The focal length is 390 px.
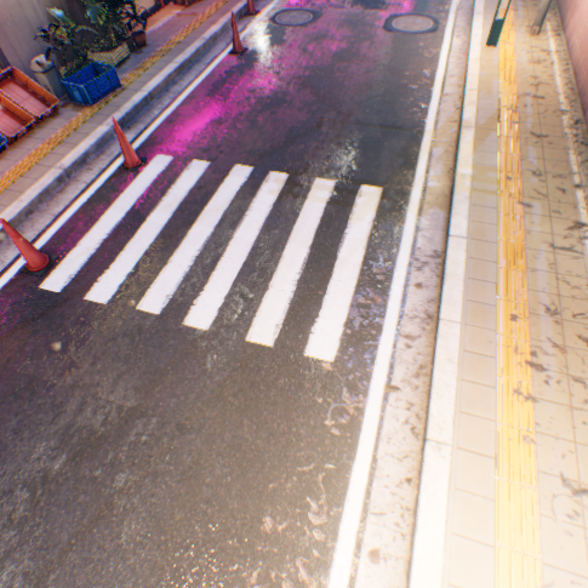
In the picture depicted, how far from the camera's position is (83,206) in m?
6.27

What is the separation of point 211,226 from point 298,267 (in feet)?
5.16

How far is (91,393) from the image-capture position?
4.29 meters

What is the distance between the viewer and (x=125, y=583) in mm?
3252

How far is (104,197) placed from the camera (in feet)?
20.9

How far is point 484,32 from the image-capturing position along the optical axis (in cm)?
905

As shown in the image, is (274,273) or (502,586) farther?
(274,273)

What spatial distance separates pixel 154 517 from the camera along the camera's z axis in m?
3.53

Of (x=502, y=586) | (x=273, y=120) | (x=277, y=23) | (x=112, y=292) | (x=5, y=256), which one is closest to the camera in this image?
(x=502, y=586)

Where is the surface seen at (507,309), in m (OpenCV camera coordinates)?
(2.42, 0.17, 4.37)

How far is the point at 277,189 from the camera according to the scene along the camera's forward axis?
20.5 feet

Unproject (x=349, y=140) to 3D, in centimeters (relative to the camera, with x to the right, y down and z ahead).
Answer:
(102, -280, 700)

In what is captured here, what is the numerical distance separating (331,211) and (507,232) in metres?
2.42

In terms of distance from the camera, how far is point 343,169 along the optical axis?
21.3 feet

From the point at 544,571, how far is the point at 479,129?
20.6 ft

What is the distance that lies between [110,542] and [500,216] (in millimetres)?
5788

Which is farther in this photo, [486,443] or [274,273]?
[274,273]

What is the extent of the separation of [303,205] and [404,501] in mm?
4168

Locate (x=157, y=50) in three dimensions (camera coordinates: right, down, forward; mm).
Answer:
(-3330, -5943, 9414)

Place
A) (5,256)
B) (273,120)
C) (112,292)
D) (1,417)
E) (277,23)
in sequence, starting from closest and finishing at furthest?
(1,417), (112,292), (5,256), (273,120), (277,23)

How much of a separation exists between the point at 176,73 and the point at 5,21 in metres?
3.11

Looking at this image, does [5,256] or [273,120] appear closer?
[5,256]

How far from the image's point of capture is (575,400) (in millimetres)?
3724
